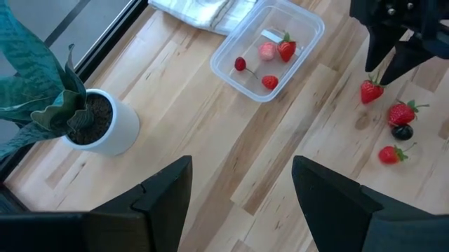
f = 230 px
Q1. How much must you move, and which ways, to put your fingers on the small strawberry at (287,45) in millimeters? Number only. Use signs: + is left and down and forward.
A1. [-92, -57, +308]

Q2. Is the dark cherry at (401,131) within a radius of 200 millimetres around the gripper fingertips?
A2. no

